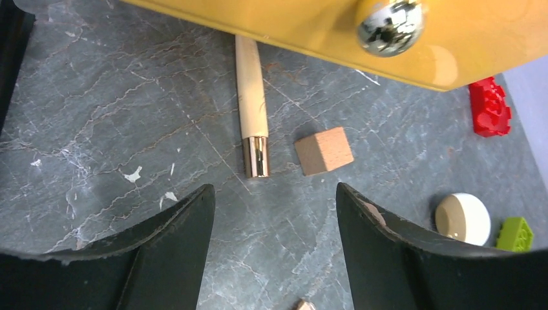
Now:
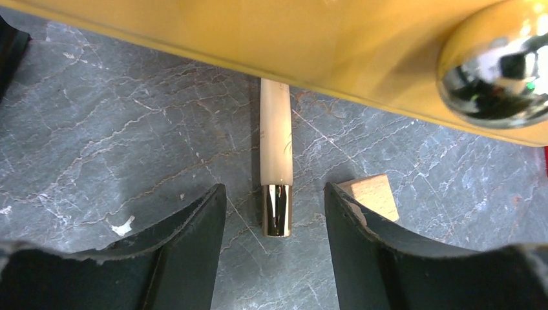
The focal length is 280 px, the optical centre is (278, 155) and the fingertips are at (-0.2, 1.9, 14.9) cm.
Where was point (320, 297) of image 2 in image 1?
[296, 228]
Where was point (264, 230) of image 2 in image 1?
[247, 175]
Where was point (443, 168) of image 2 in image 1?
[390, 125]
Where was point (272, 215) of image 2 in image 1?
[252, 162]
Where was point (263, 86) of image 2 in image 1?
[238, 55]
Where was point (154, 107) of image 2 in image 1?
[148, 77]
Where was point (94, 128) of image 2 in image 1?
[100, 95]
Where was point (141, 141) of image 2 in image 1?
[140, 105]
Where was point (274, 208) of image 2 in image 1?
[254, 156]
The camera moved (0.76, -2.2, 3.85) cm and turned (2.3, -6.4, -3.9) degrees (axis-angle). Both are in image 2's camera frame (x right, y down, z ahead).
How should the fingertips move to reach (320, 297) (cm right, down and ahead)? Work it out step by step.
In image 1: (296, 228)
Lens distortion: small
Without the rotation = (296, 228) rotated by (-2.3, 6.4, 3.9) degrees = (323, 243)
Parallax in y = 243 − 297 = -54 px
Pixels from centre = 243 − 155 = 88 px
Depth = (focal length × move down − pixels from centre × move ahead) ÷ parallax = (280 × (-2.2) − 88 × 3.85) ÷ (-54) = (-616 − 338.8) ÷ (-54) = -954.8 ÷ (-54) = 17.7 cm
Right of the camera = (x − centre x) × depth ÷ focal length = (320 − 278) × 17.7 ÷ 280 = 2.7 cm
Down from the camera = (y − centre y) × depth ÷ focal length = (297 − 155) × 17.7 ÷ 280 = 9.0 cm
Offset = (right, down, depth) − fingertips = (2.7, 9.0, 17.7) − (-0.2, 1.9, 14.9) = (2.9, 7.1, 2.8) cm
If I closed now, would that point be between the fingertips? no
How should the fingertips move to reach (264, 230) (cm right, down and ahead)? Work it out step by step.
In image 1: (247, 175)
Lens distortion: small
Without the rotation = (247, 175) rotated by (-2.3, 6.4, 3.9) degrees = (277, 185)
Parallax in y = 185 − 230 = -45 px
Pixels from centre = 185 − 155 = 30 px
Depth = (focal length × move down − pixels from centre × move ahead) ÷ parallax = (280 × (-2.2) − 30 × 3.85) ÷ (-45) = (-616 − 115.5) ÷ (-45) = -731.5 ÷ (-45) = 16.3 cm
Right of the camera = (x − centre x) × depth ÷ focal length = (264 − 278) × 16.3 ÷ 280 = -0.8 cm
Down from the camera = (y − centre y) × depth ÷ focal length = (230 − 155) × 16.3 ÷ 280 = 4.4 cm
Offset = (right, down, depth) − fingertips = (-0.8, 4.4, 16.3) − (-0.2, 1.9, 14.9) = (-0.6, 2.5, 1.4) cm
If I closed now, would that point be between the fingertips? no
